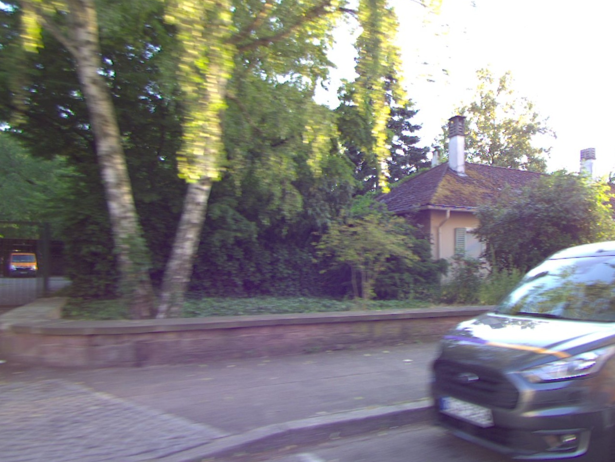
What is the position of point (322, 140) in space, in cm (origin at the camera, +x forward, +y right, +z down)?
(870, 28, -156)

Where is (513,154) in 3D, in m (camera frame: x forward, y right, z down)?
(33.38, 14.89, -5.34)

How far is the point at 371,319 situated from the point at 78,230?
8.40 metres

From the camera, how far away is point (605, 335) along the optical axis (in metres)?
3.12

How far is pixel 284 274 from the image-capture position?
586 inches

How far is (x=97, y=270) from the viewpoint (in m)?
13.0

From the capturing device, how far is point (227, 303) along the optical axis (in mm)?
11448

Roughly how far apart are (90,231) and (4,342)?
643 cm

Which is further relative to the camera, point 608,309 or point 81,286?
point 81,286

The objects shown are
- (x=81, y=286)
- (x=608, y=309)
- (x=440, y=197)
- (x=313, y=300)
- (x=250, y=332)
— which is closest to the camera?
(x=608, y=309)

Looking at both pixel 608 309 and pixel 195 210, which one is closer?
pixel 608 309

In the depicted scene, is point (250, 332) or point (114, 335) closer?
point (114, 335)

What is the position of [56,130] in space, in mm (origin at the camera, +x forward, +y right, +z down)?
(16481, -7822, -3000)

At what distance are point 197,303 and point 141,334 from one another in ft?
16.4

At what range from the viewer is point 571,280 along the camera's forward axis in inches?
201

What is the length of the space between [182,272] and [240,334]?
5.14ft

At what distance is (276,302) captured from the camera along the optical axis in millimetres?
11468

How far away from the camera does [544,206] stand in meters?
12.8

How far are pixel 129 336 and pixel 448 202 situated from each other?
13.4 meters

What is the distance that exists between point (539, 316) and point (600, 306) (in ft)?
5.87

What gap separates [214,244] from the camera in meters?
13.9

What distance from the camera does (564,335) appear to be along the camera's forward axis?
10.3 feet

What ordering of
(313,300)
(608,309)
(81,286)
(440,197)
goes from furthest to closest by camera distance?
(440,197)
(81,286)
(313,300)
(608,309)
